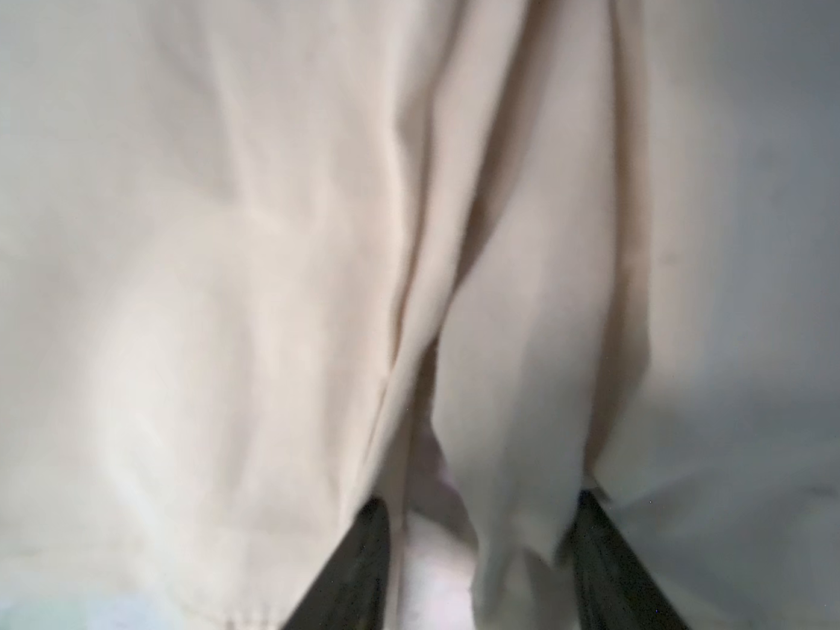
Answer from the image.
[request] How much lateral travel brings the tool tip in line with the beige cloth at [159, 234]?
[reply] 7.1 cm left
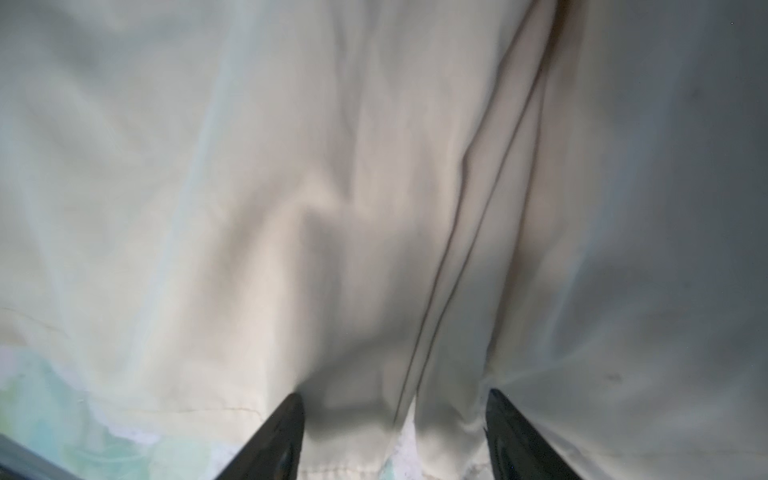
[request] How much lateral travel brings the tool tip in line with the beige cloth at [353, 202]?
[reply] 0.9 cm left
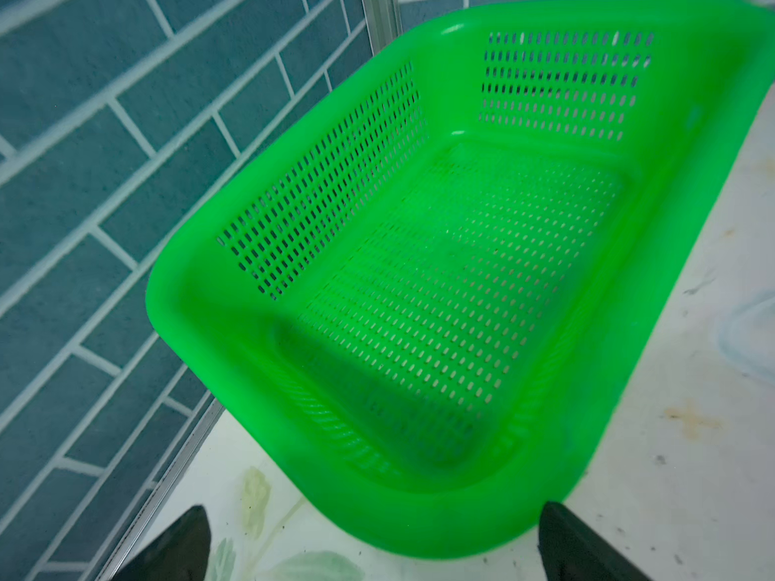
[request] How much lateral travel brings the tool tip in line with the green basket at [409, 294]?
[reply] 3.3 cm right
